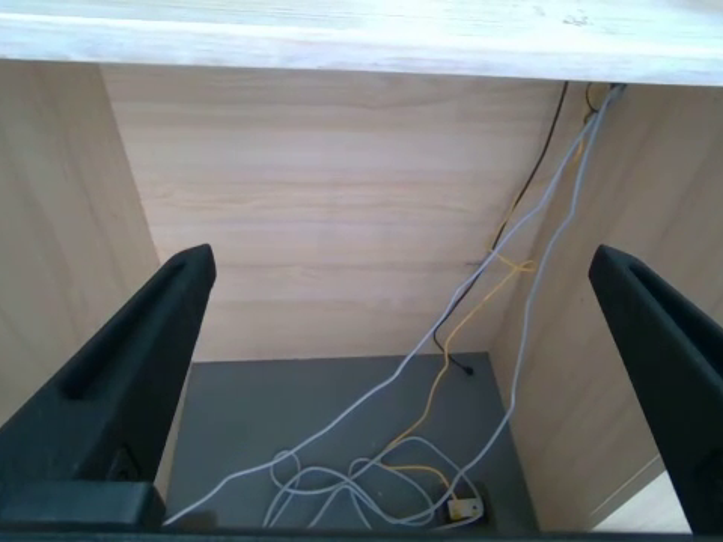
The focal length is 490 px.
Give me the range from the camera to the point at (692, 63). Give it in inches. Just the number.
9.8
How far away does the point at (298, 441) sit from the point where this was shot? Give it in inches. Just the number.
40.7
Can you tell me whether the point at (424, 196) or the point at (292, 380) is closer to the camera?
point at (424, 196)
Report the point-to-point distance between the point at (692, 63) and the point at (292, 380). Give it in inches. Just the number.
39.2
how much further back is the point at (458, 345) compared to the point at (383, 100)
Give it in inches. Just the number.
17.3
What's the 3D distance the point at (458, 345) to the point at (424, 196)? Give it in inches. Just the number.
17.8
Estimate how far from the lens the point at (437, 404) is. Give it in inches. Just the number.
43.2
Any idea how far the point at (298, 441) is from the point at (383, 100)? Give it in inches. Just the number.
27.6
